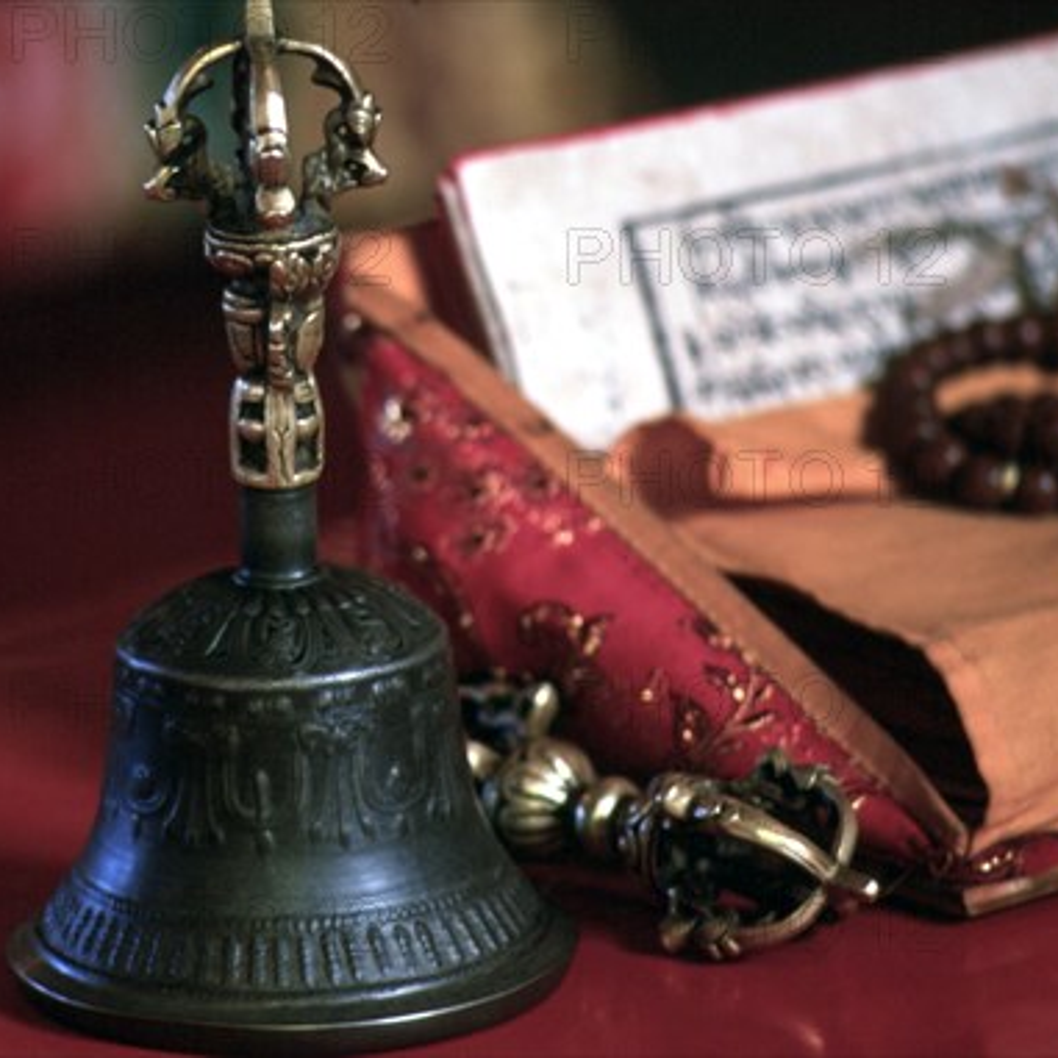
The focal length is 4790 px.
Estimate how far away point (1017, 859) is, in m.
0.824
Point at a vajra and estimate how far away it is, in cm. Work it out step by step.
Pixel: (673, 828)
Endpoints: (473, 751), (873, 901)
Size in the image = √((873 - 473)² + (901 - 751)²) = 427 px
Actual size ≈ 7.2 cm
Depth = focal length · actual size / size in the image = 4790 · 7.2 / 427 = 80.8 cm
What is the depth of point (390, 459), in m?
0.886
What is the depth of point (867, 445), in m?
0.963
